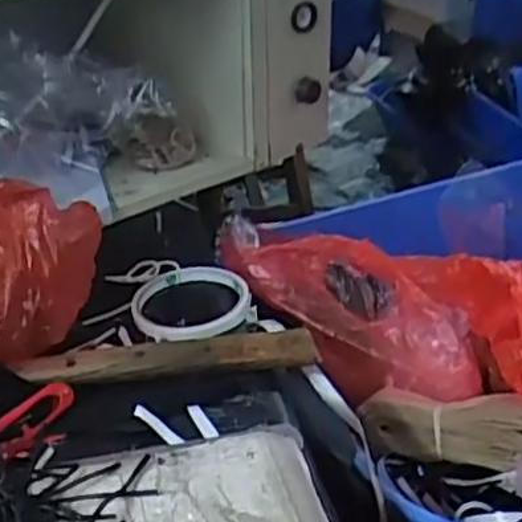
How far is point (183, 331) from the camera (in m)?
0.575
